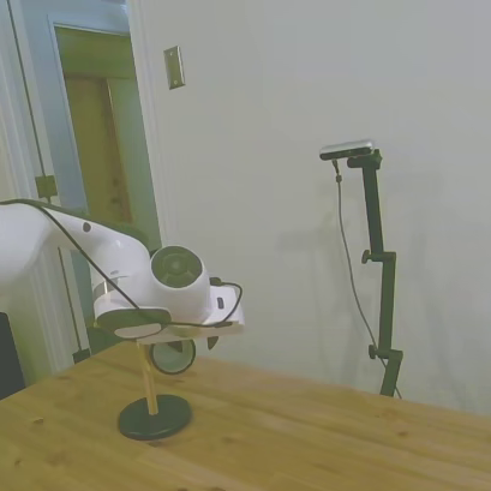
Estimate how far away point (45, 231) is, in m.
0.586
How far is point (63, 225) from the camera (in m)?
0.636
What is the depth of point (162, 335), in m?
0.839
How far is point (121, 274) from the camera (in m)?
0.686
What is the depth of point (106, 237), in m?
0.703
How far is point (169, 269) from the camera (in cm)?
64.5
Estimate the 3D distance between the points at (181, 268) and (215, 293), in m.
0.152
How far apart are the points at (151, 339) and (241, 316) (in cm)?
16.9
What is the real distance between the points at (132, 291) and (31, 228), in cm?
16.5
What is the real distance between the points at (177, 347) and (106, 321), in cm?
27.3
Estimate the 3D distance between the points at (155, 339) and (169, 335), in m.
0.029
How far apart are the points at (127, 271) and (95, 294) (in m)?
0.059
